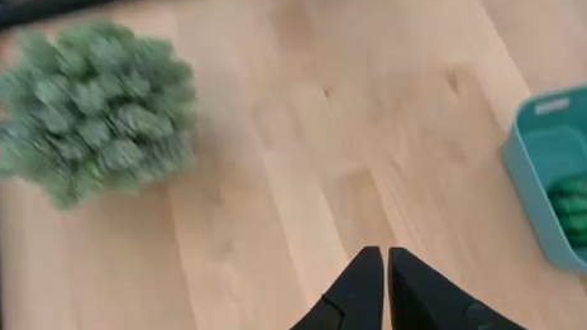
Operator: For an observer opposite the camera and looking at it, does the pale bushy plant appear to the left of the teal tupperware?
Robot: No
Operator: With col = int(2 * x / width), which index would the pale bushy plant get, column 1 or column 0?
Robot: Column 0
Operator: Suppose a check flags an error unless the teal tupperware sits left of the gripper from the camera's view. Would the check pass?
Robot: No
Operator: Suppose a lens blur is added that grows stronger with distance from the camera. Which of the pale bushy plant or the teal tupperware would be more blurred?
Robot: The teal tupperware
